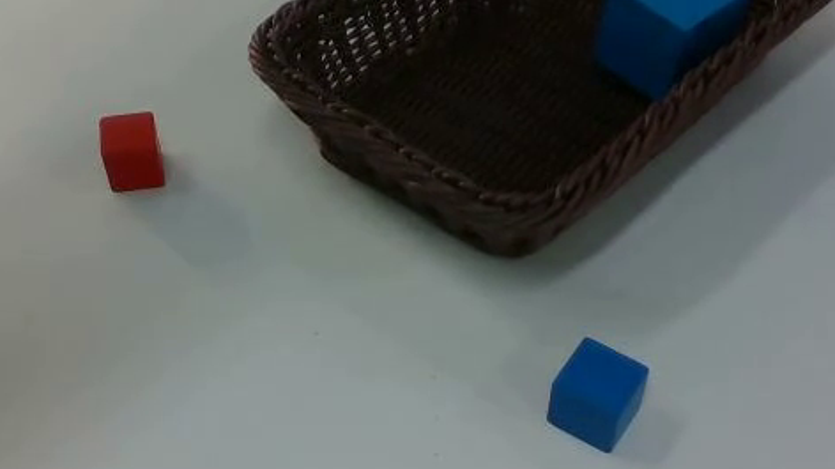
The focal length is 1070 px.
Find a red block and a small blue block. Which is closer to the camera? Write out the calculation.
Red block: at (128, 137), depth ≈ 57.6 cm
Small blue block: at (600, 384), depth ≈ 44.2 cm
Compare the depths: 44.2 < 57.6
Closer to the camera: small blue block
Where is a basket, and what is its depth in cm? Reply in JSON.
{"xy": [439, 69], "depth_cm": 62.2}
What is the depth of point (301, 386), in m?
0.496
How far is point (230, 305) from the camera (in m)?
0.532
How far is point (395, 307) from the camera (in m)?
0.523
